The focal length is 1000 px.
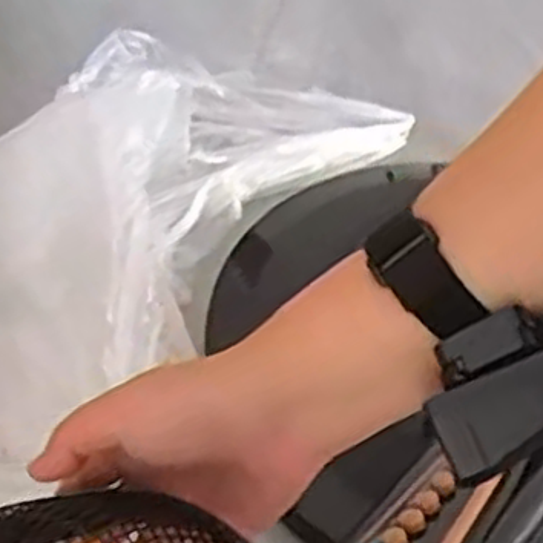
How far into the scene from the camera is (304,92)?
0.953 meters

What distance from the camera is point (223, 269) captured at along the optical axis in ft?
2.560

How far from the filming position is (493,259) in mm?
354

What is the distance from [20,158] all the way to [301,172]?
0.834 ft

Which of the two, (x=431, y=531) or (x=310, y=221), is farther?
(x=310, y=221)

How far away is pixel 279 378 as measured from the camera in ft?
1.262

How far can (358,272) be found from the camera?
38.3 centimetres

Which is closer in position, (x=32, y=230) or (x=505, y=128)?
(x=505, y=128)

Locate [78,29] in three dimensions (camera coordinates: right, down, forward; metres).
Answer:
(-0.232, -0.289, 1.218)

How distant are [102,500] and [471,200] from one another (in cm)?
21.0

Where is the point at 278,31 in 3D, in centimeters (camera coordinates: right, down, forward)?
(0.7, -24.4, 104.0)

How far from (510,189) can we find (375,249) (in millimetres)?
57

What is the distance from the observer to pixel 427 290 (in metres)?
0.361

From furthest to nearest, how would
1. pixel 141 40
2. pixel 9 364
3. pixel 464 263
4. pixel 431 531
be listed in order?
pixel 141 40
pixel 9 364
pixel 431 531
pixel 464 263

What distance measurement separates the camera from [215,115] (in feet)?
2.918

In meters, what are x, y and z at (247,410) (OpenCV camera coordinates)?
(-0.009, 0.054, 0.384)

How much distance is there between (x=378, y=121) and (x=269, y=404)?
0.581m

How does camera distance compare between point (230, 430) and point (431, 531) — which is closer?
point (230, 430)

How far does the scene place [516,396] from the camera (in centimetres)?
34.1

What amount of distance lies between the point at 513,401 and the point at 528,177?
79 mm

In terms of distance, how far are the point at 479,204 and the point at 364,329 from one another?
0.061 m

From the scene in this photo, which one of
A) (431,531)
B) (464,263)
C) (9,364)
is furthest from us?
(9,364)

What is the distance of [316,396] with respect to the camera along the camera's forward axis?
0.381m
